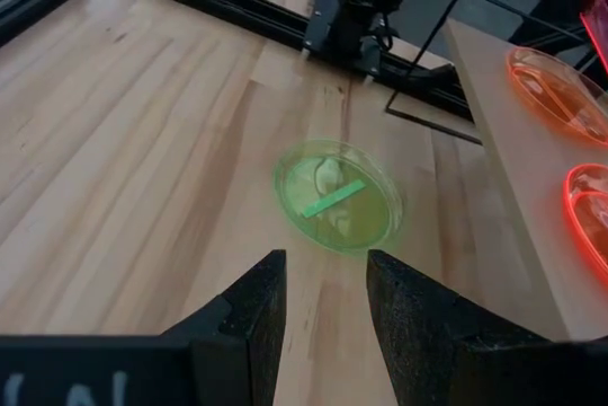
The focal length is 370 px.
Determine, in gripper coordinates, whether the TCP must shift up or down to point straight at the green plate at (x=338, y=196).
Down.
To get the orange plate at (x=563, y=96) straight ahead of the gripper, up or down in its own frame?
Up.
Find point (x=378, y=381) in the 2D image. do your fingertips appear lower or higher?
Higher.
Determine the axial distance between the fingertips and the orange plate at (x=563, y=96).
324 mm.
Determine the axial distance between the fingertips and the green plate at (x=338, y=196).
300 mm.
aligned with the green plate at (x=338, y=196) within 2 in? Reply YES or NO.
NO.
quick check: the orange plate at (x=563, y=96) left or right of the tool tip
Right.
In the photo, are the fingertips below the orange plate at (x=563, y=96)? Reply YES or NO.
YES.
